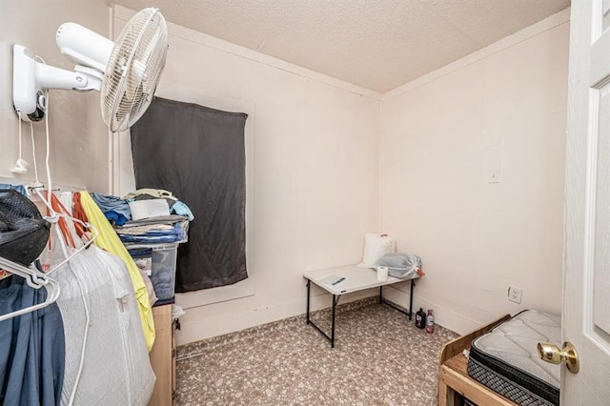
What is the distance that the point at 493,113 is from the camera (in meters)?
2.01

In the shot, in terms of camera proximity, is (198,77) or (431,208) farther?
(431,208)

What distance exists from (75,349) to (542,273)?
2.50 m

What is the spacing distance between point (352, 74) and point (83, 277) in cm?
259

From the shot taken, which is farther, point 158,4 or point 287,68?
point 287,68

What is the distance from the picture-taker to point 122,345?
0.76 m

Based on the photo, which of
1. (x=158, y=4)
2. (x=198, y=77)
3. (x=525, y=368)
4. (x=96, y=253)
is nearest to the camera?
(x=96, y=253)

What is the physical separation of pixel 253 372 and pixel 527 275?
2.08 meters

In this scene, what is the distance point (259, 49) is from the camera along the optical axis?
2.12 m

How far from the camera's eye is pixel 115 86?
30.7 inches

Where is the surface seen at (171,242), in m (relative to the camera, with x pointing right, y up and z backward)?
(-0.70, -0.21, -1.31)

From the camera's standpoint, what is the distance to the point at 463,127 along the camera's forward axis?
2195mm

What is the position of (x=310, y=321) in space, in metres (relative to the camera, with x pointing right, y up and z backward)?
(0.05, -1.13, -2.39)

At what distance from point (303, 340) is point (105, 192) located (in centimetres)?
184

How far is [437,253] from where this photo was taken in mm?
2387

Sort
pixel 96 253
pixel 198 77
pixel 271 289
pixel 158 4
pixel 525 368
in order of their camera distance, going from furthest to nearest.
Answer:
pixel 271 289, pixel 198 77, pixel 158 4, pixel 525 368, pixel 96 253

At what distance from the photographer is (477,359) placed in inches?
49.9

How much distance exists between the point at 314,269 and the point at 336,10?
2141 millimetres

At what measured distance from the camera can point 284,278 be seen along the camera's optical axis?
237 centimetres

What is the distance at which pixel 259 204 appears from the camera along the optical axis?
2.24 m

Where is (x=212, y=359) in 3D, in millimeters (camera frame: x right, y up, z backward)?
(-686, -1157, -1846)

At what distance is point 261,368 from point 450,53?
2.92 meters

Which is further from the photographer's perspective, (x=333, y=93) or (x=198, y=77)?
(x=333, y=93)
